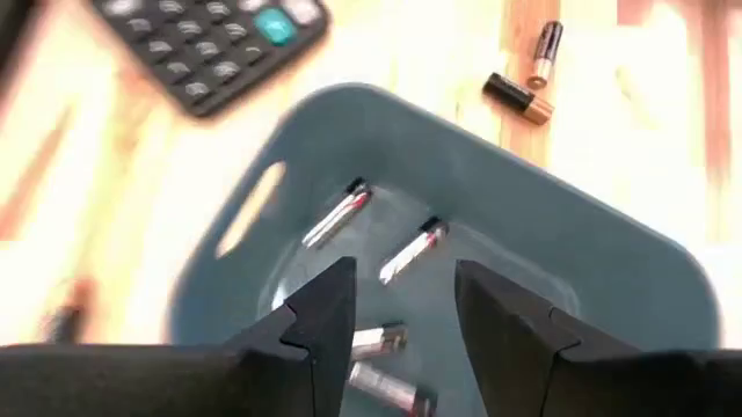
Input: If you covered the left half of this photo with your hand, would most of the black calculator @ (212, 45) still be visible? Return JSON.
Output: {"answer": "no"}
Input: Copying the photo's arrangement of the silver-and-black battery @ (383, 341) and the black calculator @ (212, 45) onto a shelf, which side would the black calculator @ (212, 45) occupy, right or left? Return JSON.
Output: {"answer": "left"}
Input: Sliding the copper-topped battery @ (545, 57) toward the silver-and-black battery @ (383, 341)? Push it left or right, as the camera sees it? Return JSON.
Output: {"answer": "left"}
